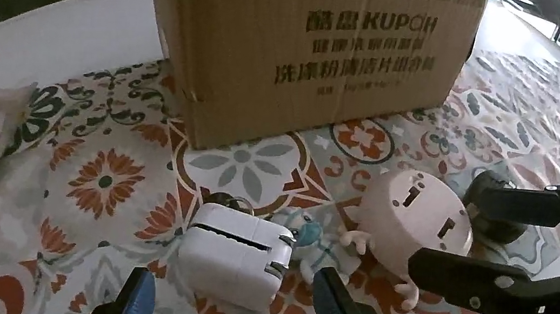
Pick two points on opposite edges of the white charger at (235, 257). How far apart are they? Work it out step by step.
True size ≈ 4.3 cm
Edge pixels: (181, 241), (285, 272)
Apparent size = √((285 - 181)² + (272 - 241)²) = 109 px
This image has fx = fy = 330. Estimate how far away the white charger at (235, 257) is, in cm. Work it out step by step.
Distance from the camera = focal length · true size / apparent size = 330 · 4.3 / 109 = 13.0 cm
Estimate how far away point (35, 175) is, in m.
0.211
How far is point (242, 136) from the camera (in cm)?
21.6
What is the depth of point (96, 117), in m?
0.246
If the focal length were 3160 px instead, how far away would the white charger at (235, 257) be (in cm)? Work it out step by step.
Distance from the camera = focal length · true size / apparent size = 3160 · 4.3 / 109 = 124.7 cm
